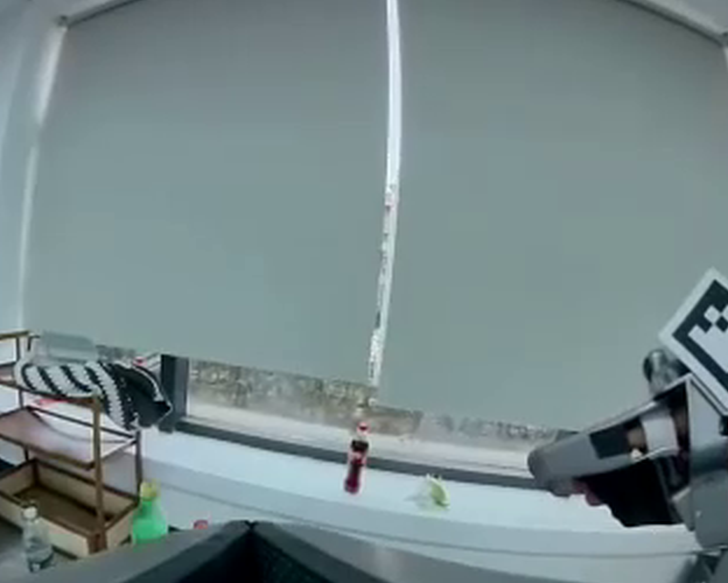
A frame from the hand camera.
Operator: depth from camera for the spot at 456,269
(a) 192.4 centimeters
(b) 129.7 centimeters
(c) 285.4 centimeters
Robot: b
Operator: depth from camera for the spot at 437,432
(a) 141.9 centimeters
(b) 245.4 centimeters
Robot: a
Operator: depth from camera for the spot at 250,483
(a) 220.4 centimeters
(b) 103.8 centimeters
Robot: b
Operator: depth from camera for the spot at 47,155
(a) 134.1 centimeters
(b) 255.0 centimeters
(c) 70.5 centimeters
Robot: a
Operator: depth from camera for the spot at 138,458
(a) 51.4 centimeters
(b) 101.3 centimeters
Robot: b
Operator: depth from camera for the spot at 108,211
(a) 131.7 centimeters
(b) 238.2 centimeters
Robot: a
